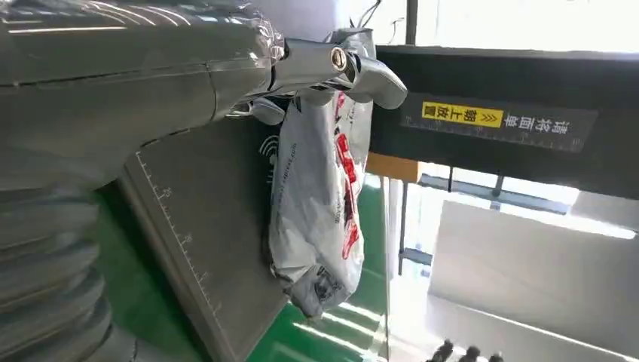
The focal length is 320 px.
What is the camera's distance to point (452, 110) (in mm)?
376

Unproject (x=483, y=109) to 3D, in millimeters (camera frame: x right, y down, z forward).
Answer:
(176, -81, 357)

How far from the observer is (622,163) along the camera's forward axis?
31.5 cm

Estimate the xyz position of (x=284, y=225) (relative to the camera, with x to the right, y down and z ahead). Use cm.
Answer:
(-4.2, 4.4, 33.1)

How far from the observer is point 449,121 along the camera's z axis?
384mm

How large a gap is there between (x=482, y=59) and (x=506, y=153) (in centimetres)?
11.0

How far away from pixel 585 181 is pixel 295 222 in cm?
31.1

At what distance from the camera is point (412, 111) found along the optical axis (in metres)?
0.402

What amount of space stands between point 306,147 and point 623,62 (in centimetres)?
28.6

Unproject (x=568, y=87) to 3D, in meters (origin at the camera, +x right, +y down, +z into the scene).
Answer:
(0.233, -0.092, 0.305)

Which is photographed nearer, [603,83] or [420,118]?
[603,83]

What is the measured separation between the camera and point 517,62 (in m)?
0.317

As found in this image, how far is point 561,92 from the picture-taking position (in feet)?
1.017

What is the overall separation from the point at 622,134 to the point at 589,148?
0.027 metres

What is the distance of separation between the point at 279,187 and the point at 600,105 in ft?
1.031

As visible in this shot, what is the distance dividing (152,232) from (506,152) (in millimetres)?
366

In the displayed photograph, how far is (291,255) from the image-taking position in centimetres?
34.1

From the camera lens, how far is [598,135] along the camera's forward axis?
31.3 centimetres

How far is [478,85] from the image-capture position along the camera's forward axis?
34.7cm
